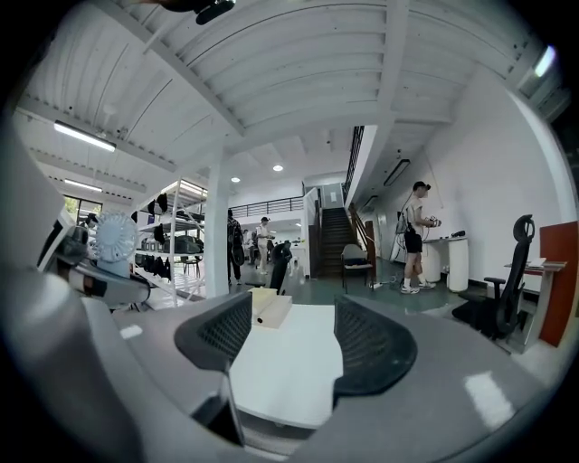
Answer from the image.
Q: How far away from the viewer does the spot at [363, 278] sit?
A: Maybe 271.5 centimeters.
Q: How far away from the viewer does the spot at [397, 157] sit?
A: Maybe 240.1 centimeters.
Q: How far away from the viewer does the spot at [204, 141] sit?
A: Maybe 188.0 centimeters.
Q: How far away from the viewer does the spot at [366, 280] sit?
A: Maybe 234.2 centimeters.
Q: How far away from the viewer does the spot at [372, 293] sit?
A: Maybe 185.5 centimeters.
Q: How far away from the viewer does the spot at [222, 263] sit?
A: Maybe 170.4 centimeters.
